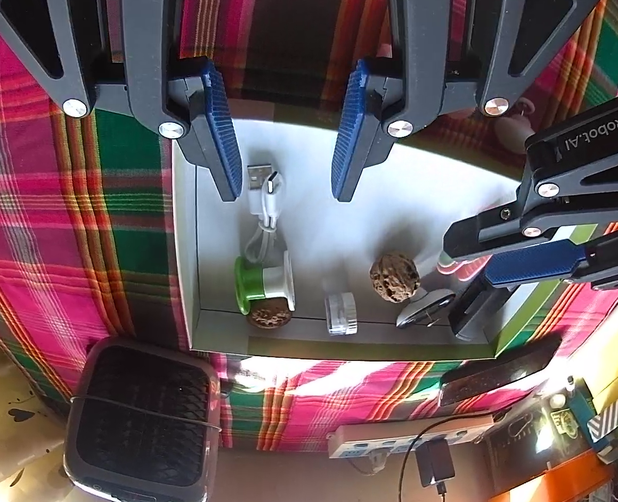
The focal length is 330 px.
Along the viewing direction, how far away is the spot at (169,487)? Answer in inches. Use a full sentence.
Seen from the camera, the spot at (169,487) lies at a depth of 6.4 inches.
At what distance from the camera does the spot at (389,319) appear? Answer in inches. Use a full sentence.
Judging by eye, the spot at (389,319) is 9.4 inches from the camera.
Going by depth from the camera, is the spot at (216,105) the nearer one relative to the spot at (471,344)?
yes
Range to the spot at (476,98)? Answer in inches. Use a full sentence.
From where the picture was taken, the spot at (476,98) is about 2.8 inches away.
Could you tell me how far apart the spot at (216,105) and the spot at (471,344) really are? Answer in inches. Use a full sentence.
The estimated distance from the spot at (471,344) to the spot at (216,105) is 10.0 inches.
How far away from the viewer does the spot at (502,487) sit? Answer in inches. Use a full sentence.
The spot at (502,487) appears at a camera distance of 16.6 inches.
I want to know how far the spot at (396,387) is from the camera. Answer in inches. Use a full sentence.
The camera sees the spot at (396,387) at a depth of 12.1 inches.
